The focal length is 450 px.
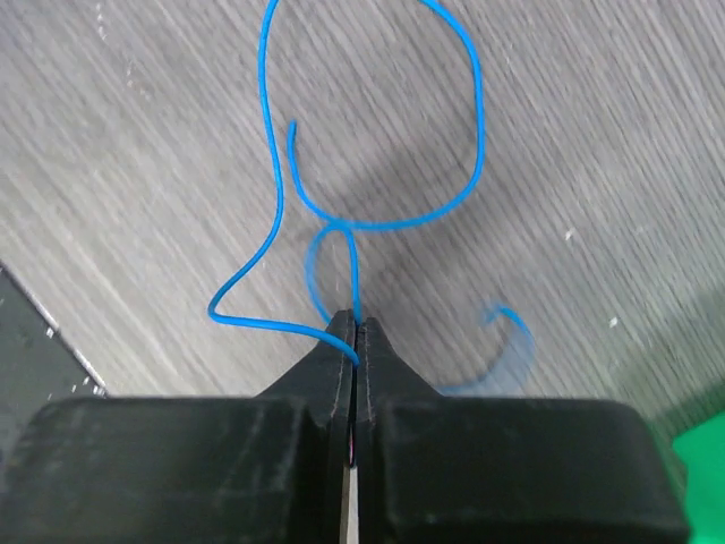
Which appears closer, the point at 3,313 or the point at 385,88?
the point at 385,88

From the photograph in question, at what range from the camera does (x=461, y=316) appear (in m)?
0.152

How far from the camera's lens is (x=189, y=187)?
0.489 feet

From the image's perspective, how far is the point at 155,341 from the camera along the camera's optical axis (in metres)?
0.163

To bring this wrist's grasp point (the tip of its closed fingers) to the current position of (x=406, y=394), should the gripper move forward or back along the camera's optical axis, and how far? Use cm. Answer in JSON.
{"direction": "back", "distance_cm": 6.7}

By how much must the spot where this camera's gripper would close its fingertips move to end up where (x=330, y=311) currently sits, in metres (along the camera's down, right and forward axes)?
(-0.004, -0.009, 0.006)

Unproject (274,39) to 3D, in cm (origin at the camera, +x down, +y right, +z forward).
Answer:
(-7.2, -2.8, 13.6)

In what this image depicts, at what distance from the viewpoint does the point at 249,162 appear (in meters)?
0.146

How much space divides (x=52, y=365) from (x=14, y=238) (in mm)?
49

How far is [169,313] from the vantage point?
16.0 centimetres

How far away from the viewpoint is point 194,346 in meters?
0.162

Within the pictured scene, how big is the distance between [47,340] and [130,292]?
0.040 meters

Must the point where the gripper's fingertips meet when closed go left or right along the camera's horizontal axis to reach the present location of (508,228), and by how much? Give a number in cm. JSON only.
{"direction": "right", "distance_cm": 4.9}

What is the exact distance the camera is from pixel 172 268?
0.512ft

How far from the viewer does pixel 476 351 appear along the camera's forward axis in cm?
15.4

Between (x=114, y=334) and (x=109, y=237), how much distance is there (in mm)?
37

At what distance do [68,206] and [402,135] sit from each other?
0.118m

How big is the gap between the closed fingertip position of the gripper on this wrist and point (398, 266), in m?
0.024

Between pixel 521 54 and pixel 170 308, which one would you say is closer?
pixel 521 54

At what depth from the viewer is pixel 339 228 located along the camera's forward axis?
0.148 metres

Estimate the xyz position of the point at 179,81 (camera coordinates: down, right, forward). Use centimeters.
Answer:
(-6.1, -5.9, 14.1)

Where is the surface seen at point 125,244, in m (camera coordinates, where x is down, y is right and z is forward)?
(-0.010, -0.084, 0.155)

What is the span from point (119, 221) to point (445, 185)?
4.43 inches

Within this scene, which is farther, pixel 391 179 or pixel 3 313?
pixel 3 313

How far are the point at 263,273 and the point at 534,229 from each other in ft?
0.301
